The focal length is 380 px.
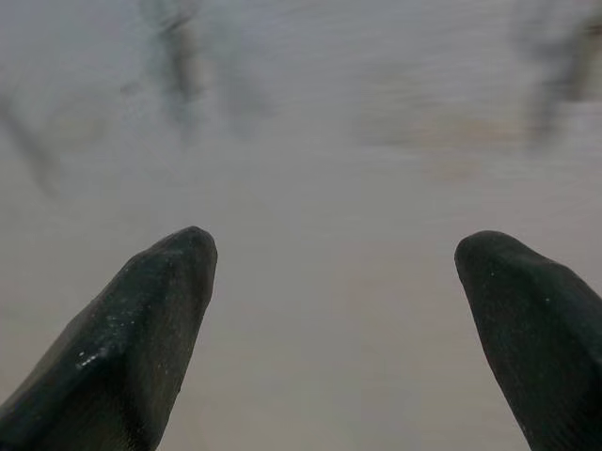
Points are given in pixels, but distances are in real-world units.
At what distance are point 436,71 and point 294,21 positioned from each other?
0.281ft

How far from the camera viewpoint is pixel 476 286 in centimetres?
9.3

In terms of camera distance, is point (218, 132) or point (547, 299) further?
point (218, 132)

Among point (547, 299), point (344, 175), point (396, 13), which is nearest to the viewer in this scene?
point (547, 299)

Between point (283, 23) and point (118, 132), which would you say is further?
point (118, 132)

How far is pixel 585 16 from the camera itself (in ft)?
0.600

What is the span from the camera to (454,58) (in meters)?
0.207

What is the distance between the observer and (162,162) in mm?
294

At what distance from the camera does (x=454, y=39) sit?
0.663 feet

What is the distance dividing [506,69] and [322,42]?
0.102 metres

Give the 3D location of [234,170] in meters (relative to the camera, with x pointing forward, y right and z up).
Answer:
(0.280, -0.048, 0.036)

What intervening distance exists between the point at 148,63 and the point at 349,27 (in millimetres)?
135

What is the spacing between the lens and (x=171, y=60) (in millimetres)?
247

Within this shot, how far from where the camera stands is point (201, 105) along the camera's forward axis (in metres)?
0.259

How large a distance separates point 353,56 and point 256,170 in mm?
102

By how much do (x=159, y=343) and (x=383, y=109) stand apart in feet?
0.659

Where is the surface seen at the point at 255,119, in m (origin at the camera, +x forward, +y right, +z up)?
(0.254, -0.030, 0.067)

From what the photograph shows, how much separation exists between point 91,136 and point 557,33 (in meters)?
0.315

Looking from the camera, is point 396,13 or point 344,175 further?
point 344,175

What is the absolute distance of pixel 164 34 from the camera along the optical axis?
239 millimetres

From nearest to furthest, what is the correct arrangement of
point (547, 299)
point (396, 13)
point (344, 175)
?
point (547, 299) → point (396, 13) → point (344, 175)

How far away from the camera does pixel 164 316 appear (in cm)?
6.8

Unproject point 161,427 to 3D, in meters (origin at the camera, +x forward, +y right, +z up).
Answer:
(0.072, -0.027, -0.040)
